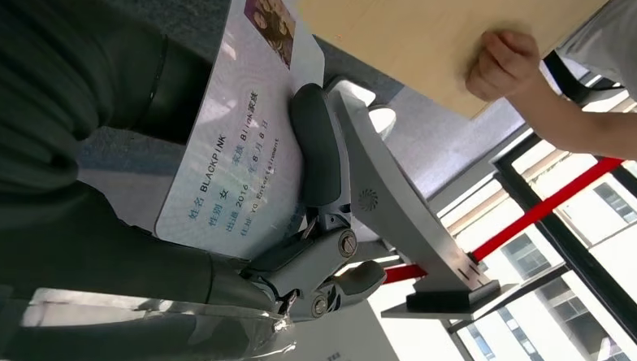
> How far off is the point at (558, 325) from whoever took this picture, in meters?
3.16 meters
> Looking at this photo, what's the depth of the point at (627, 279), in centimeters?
285 centimeters
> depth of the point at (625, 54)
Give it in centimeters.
80 centimeters
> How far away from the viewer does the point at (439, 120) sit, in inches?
92 inches
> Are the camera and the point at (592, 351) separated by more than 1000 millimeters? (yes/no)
yes
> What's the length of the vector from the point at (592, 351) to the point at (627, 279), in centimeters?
70 centimeters
